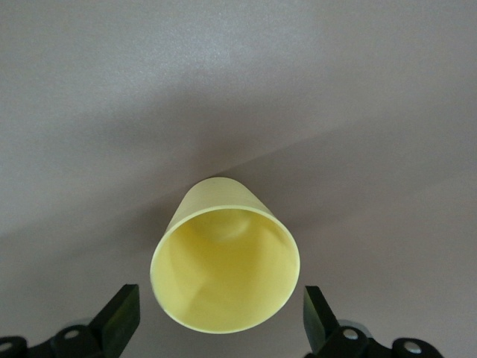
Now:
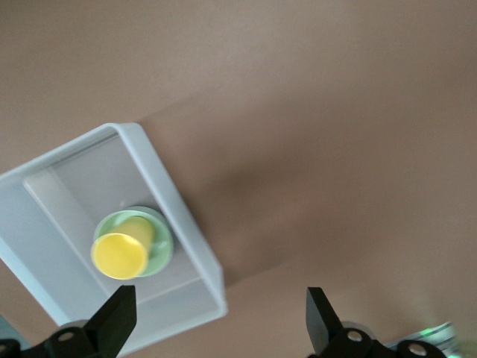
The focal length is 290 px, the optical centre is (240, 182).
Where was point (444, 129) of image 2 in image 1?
[450, 299]
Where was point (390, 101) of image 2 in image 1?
[377, 263]
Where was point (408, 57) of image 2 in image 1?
[412, 202]
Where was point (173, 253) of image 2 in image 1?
out of view
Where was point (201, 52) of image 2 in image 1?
[25, 177]
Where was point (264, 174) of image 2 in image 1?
out of view
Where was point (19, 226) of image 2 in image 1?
out of view
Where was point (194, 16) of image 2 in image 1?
[2, 107]
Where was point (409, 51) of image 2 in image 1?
[414, 193]
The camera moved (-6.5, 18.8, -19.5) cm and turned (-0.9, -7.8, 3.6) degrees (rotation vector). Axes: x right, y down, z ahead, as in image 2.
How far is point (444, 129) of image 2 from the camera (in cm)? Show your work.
Match in image 1: (450, 299)
Lens distortion: small
With the camera's turn undone = (450, 299) rotated by (0.9, 7.8, -3.6) degrees = (524, 291)
Shift in y = 291 - 129 = 162 px
Pixels from centre = 291 - 182 = 109 px
Depth = (focal length * move down - pixels from centre * move ahead) / shift = (290 * 18.8 - 109 * (-19.5)) / 162 = (5452 - (-2125.5)) / 162 = 7577.5 / 162 = 46.8 cm
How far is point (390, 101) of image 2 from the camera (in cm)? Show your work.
Match in image 1: (377, 263)
Lens distortion: small
With the camera's turn undone = (377, 263) rotated by (0.9, 7.8, -3.6) degrees = (433, 254)
Shift in y = 254 - 101 = 153 px
Pixels from centre = 254 - 182 = 72 px
Depth = (focal length * move down - pixels from centre * move ahead) / shift = (290 * 18.8 - 72 * (-19.5)) / 153 = (5452 - (-1404)) / 153 = 6856 / 153 = 44.8 cm
